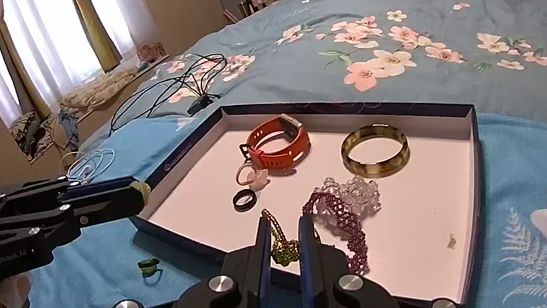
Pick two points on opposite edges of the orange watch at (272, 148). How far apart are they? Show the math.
Physical size: about 6.2 cm
Opposite edges: (251, 161), (305, 128)
Size in the image = sqrt((305 - 251)^2 + (161 - 128)^2) = 63 px
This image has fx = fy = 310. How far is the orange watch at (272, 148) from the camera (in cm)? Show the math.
Depth = focal length * physical size / size in the image = 310 * 6.2 / 63 = 30.5 cm
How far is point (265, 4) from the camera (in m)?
2.377
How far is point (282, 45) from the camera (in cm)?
78.3
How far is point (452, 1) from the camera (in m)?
0.875
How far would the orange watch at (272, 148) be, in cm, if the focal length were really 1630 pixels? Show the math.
Depth = focal length * physical size / size in the image = 1630 * 6.2 / 63 = 160.4 cm
